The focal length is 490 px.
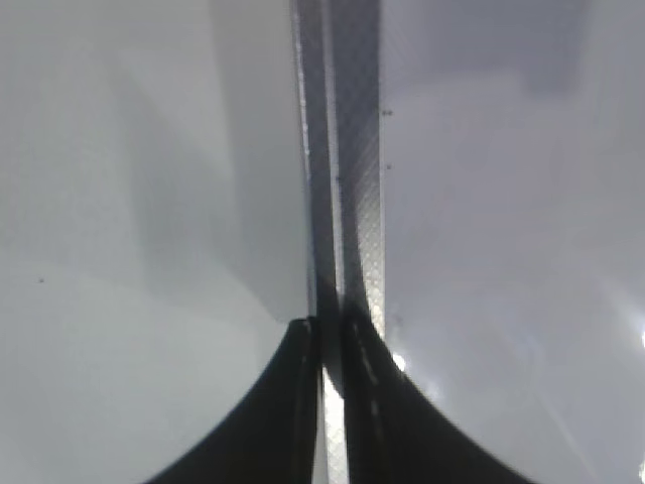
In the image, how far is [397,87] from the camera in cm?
13.5

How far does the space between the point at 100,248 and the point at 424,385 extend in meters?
0.119

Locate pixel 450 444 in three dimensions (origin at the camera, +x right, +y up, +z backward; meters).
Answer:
(0.018, -0.031, -0.070)

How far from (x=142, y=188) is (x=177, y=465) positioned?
0.301 ft

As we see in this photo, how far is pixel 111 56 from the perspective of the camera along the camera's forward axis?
0.125 meters

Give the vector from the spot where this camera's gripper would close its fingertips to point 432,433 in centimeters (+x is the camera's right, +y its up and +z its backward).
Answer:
(1.3, 0.5, 4.7)

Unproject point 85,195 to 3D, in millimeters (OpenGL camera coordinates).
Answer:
(-66, 8, -139)

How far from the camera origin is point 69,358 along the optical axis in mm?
159

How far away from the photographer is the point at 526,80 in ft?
0.455

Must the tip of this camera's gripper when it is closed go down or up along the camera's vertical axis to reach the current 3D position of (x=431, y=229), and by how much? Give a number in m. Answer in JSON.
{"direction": "up", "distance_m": 0.034}

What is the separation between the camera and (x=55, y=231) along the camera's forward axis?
0.466 ft

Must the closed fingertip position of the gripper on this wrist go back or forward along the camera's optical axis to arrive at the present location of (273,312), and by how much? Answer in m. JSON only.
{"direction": "forward", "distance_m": 0.039}

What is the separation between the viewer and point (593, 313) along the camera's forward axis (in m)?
0.174

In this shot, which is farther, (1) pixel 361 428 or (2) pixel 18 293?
(2) pixel 18 293

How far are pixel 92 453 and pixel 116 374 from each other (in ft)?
0.117

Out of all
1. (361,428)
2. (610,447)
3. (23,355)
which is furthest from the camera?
(610,447)

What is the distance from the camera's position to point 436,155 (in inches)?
5.67

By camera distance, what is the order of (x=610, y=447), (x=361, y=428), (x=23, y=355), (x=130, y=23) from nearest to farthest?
1. (x=361, y=428)
2. (x=130, y=23)
3. (x=23, y=355)
4. (x=610, y=447)

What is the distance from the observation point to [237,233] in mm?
148

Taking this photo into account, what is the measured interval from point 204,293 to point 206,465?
3.70 inches

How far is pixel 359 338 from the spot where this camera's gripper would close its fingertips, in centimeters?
2.0

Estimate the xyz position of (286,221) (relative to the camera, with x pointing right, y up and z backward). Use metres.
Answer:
(-0.011, 0.001, -0.146)

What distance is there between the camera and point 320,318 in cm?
13.4

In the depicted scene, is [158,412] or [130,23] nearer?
[130,23]

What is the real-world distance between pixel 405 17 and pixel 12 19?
9.7 centimetres

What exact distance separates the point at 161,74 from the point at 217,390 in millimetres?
105

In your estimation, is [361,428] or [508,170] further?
[508,170]
